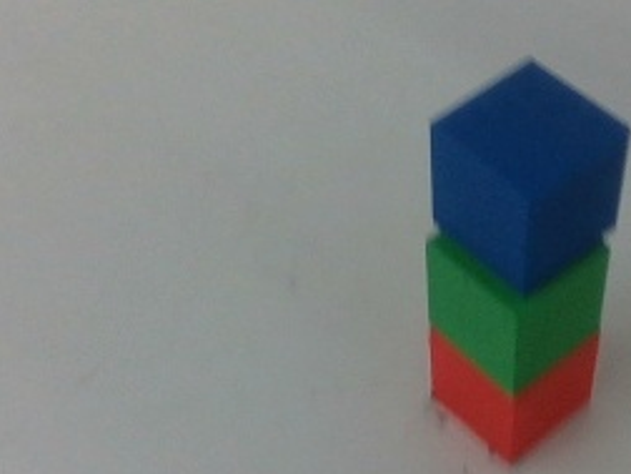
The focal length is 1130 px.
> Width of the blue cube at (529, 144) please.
about 6.8 cm
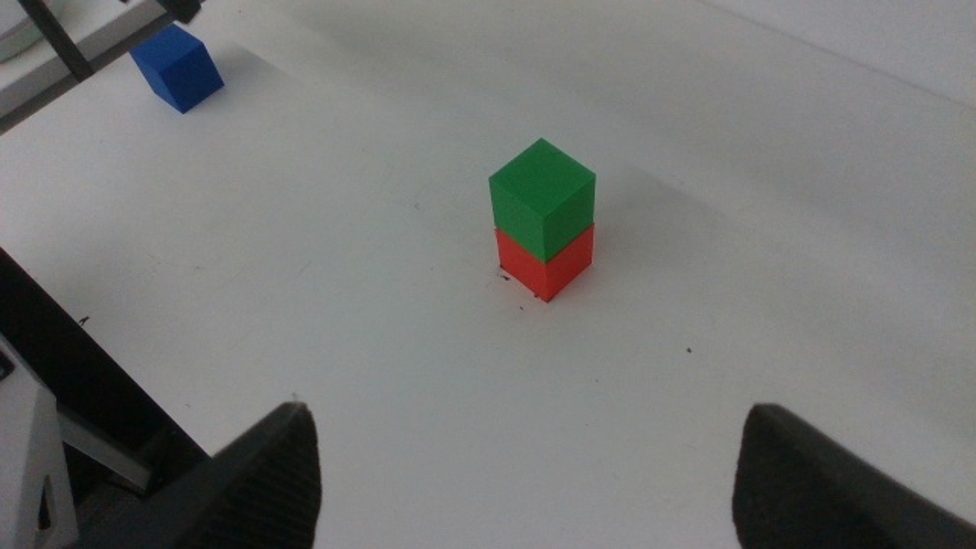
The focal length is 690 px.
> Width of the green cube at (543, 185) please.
about 6.8 cm
